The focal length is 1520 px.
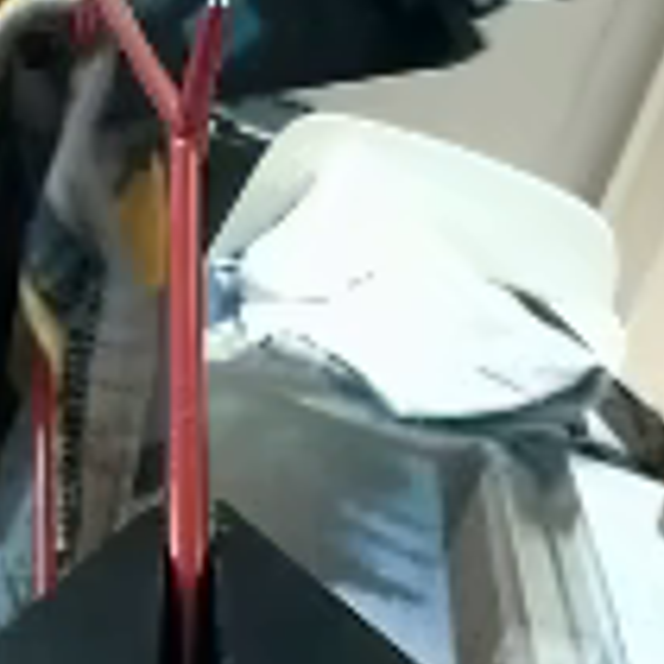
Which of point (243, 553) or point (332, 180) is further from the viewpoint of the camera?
point (332, 180)

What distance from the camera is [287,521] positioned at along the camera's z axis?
3.251 ft

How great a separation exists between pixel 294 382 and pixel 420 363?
0.337ft

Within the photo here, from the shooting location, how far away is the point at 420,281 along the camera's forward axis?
138.8 centimetres

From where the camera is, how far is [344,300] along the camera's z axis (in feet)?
4.26

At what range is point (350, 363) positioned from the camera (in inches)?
46.34

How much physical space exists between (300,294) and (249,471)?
12.56 inches

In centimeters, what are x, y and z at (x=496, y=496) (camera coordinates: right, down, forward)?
(12.4, 12.4, 116.4)

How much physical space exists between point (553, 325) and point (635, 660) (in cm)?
53.6

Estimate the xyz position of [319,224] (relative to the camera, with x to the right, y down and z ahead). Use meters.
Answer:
(-0.012, -0.103, 1.455)

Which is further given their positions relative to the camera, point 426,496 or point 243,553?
point 426,496

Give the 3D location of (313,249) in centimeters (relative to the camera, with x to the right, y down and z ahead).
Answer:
(-1.8, -7.7, 141.3)

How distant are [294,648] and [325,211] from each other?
137.4 cm

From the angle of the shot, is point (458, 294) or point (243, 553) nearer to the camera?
point (243, 553)

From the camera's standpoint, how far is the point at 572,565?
107.9 centimetres

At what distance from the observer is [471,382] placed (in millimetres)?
1229

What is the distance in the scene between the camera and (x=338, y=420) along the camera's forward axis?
1173 millimetres

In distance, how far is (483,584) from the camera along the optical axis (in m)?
1.03

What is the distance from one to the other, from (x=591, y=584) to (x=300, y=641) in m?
0.97

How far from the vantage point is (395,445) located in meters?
1.18

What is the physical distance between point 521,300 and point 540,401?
237mm
